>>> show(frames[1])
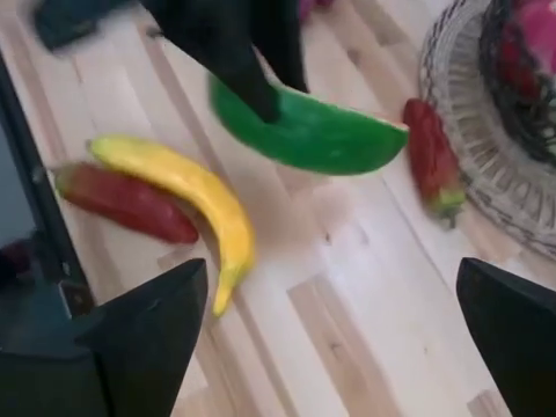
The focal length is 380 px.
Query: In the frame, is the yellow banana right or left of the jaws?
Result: Left
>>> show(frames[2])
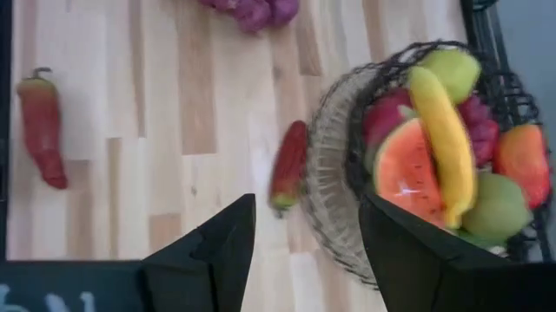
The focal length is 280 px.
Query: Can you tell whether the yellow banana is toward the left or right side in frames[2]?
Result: Right
